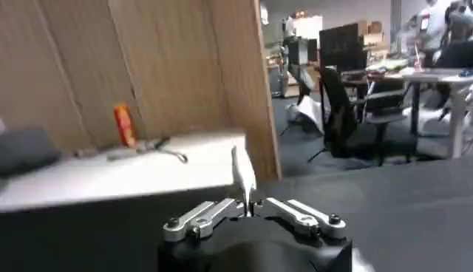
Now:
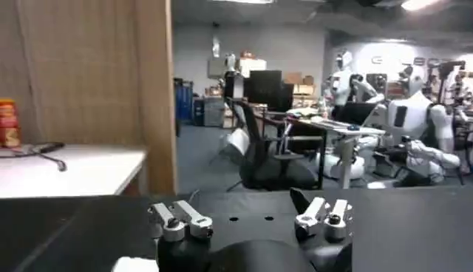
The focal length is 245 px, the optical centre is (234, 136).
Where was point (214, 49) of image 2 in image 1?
[262, 16]
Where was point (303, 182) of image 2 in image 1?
[403, 145]
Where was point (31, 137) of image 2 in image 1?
[139, 134]
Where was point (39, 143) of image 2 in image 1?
[148, 139]
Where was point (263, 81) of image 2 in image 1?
[336, 40]
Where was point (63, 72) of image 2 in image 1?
[155, 70]
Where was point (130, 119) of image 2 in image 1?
[218, 104]
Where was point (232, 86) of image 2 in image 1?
[297, 52]
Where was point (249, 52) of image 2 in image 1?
[302, 11]
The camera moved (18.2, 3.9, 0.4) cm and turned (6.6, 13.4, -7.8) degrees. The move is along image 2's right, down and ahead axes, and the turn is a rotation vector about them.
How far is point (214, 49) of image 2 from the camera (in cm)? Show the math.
Match in image 1: (262, 16)
Lens distortion: small
With the camera's turn undone = (262, 16) rotated by (-6.6, -13.4, 7.8) degrees = (218, 51)
Shift in x = 218 - 214 = 4 px, too small to triangulate
Depth ≈ 672.3 cm
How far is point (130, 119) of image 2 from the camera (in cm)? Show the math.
Match in image 1: (218, 104)
Lens distortion: small
With the camera's turn undone = (218, 104) rotated by (-6.6, -13.4, 7.8) degrees = (162, 126)
Shift in x = 162 - 130 = 32 px
Pixels from centre = 162 - 234 = -72 px
Depth = (focal length * move right - pixels from centre * move ahead) / shift = (245 * 18.2 - (-72) * 0.4) / 32 = (4459 - (-28.8)) / 32 = 4487.8 / 32 = 140.2 cm
